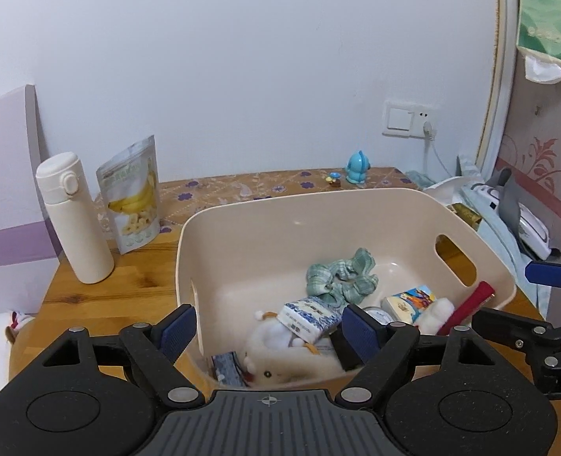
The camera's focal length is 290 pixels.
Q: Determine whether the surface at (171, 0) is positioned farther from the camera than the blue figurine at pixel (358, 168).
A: No
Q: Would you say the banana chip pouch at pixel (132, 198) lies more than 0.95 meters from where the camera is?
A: No
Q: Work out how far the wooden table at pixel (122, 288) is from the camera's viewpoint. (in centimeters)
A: 35.4 centimeters
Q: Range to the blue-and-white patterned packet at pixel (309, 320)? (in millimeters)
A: 266 millimeters
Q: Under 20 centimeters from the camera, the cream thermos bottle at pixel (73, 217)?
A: No
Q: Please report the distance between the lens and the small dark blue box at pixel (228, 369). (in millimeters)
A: 238 millimeters
